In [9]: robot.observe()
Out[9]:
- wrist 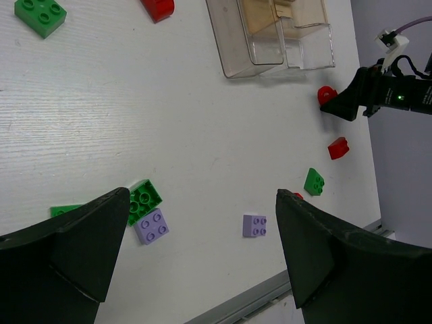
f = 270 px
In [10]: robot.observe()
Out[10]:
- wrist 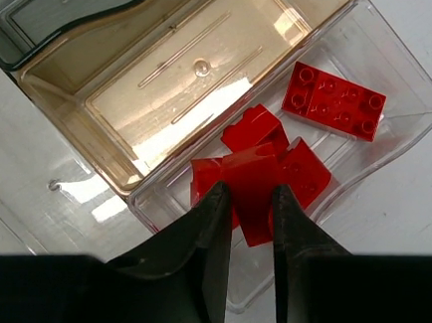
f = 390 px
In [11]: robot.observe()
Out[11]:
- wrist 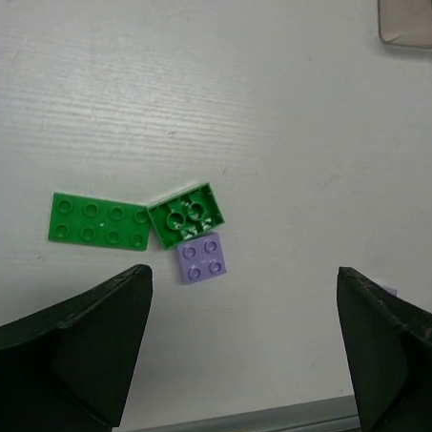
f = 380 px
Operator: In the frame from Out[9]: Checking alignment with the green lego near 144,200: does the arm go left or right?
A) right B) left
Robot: B
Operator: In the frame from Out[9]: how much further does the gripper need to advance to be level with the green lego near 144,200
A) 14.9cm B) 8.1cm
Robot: B
